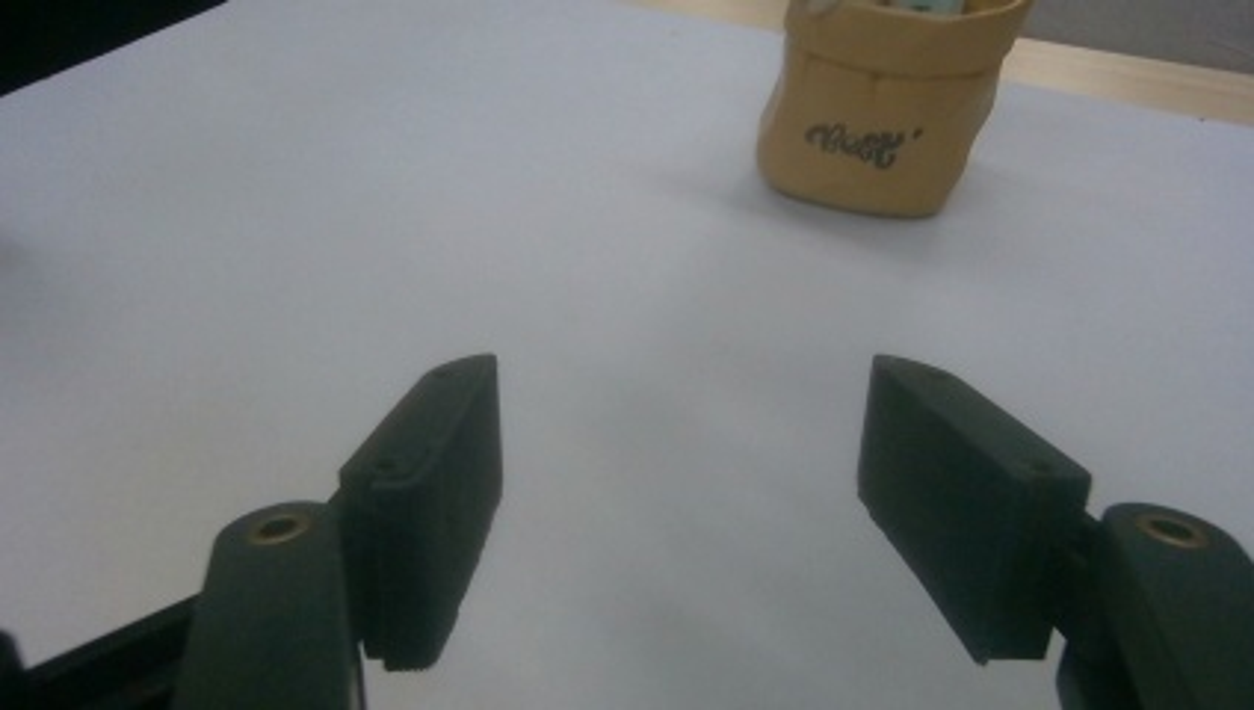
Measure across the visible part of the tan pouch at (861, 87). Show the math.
True size ≈ 7.3 cm
Edges: (781, 68), (986, 117)
Size in pixels = sqrt((986 - 781)^2 + (117 - 68)^2) = 211 px
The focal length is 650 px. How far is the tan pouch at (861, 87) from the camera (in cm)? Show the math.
Depth = focal length * true size / size in pixels = 650 * 7.3 / 211 = 22.5 cm
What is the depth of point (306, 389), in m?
0.23
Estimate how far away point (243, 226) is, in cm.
29.0
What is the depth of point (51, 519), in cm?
20.0
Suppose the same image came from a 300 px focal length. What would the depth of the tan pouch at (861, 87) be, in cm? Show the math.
Depth = focal length * true size / size in pixels = 300 * 7.3 / 211 = 10.4 cm
